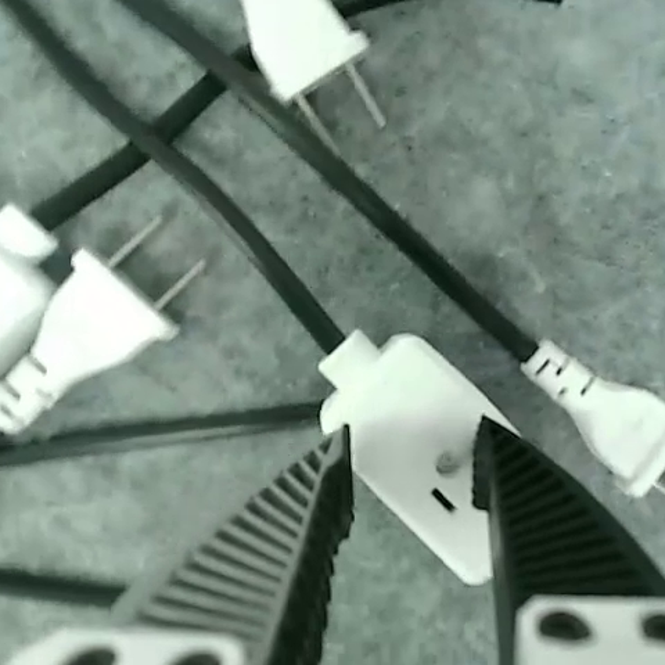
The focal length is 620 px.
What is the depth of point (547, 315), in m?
0.148
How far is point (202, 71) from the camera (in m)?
0.137
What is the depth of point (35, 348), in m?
0.124
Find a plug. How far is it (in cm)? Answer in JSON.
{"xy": [632, 430], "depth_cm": 14.0}
